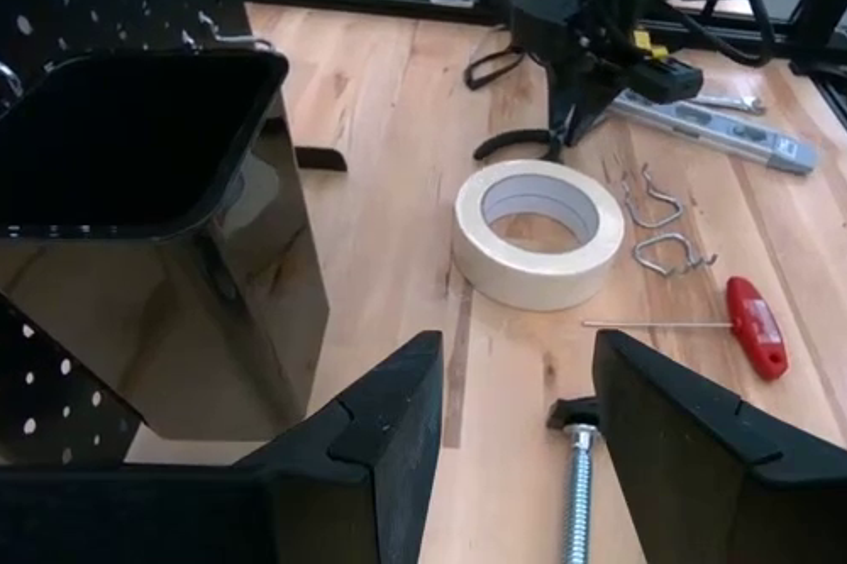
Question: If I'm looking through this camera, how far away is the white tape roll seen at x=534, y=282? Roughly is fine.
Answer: Around 34 cm.

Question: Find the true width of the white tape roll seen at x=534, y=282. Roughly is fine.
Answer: I'd say 11 cm.

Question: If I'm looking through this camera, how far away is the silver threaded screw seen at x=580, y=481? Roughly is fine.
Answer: I'd say 28 cm.

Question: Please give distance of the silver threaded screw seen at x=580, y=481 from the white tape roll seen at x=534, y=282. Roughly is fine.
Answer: ~12 cm

